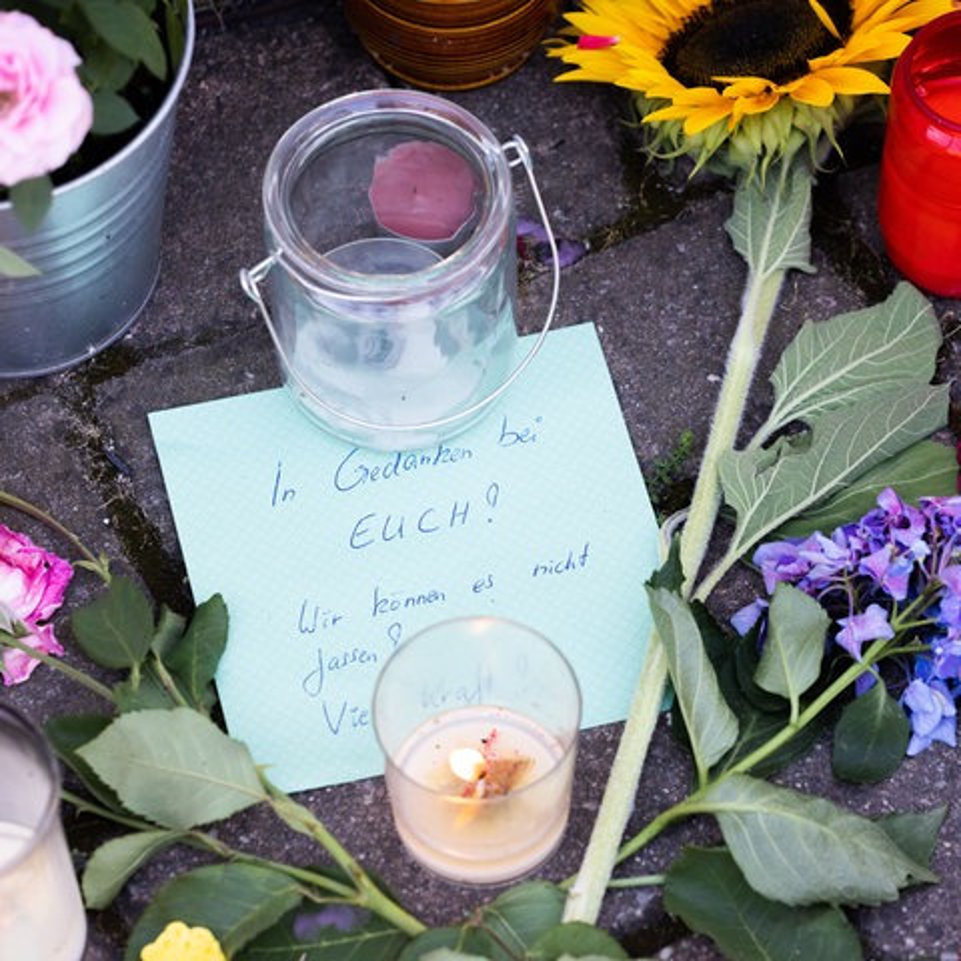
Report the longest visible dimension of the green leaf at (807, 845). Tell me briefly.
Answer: Best guess, 66 millimeters.
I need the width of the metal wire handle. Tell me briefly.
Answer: About 88 millimeters.
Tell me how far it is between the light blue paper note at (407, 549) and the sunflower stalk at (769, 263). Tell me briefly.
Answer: Approximately 147 millimeters.
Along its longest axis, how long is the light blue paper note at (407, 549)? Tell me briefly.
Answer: 142 millimeters.
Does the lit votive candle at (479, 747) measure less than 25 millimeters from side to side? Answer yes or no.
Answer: no
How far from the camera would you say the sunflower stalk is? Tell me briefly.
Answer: Close to 930 millimeters.
